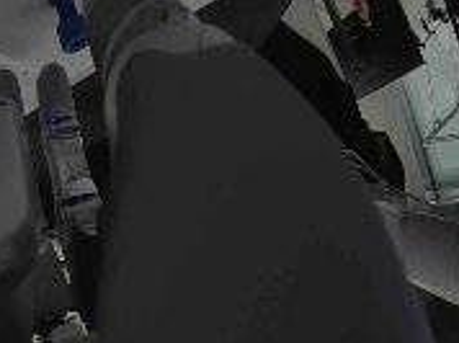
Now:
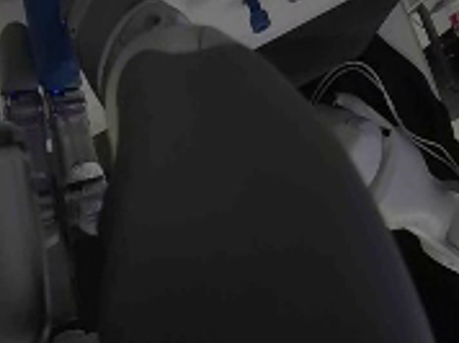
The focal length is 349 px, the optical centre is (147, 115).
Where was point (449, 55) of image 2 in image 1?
[353, 37]
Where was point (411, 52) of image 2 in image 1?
[315, 36]
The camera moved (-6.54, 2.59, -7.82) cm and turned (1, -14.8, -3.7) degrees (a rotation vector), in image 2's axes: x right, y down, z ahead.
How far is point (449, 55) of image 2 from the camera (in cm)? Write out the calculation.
Same point in image 1: (353, 37)
Lens distortion: too large to triangulate
Depth ≈ 131.1 cm
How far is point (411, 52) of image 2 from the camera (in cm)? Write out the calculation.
Same point in image 1: (315, 36)
Lens distortion: too large to triangulate
Depth ≈ 130.2 cm
